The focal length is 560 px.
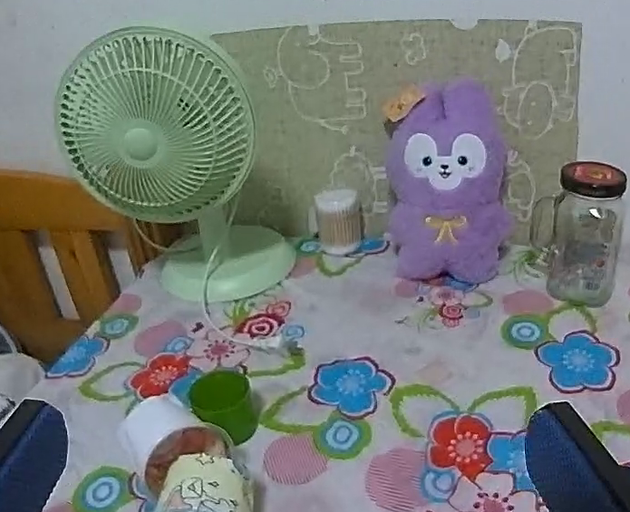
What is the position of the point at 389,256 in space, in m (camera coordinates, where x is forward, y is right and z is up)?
(0.703, 0.094, 0.000)

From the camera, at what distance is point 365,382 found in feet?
1.64

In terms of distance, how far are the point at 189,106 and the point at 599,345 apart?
460 mm

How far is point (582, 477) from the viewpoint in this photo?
0.288 ft

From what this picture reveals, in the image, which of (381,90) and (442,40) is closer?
(442,40)

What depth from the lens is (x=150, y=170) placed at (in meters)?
0.53

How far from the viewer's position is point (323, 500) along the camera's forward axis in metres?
0.39

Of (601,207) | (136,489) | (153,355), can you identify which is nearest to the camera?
(136,489)

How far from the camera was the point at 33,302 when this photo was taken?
38.10 inches

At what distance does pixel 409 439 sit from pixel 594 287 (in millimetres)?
268

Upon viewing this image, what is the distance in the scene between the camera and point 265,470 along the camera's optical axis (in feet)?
1.37

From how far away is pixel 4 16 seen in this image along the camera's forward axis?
2.378ft

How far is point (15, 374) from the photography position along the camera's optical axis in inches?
29.58

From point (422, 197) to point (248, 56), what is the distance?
0.29 m

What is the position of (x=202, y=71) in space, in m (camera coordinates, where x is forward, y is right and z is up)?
(0.497, -0.105, 0.173)

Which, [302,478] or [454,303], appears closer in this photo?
[302,478]

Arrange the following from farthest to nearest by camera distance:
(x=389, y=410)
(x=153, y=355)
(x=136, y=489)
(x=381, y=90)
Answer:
(x=381, y=90) > (x=153, y=355) > (x=389, y=410) > (x=136, y=489)

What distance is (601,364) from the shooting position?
0.47m

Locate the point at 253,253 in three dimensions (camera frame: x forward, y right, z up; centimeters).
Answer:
(70.1, -7.8, 0.3)

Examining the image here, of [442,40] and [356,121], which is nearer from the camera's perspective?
[442,40]

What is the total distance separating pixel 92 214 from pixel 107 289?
0.14 meters

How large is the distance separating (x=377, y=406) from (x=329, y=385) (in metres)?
0.05

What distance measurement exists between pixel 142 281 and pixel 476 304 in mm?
419
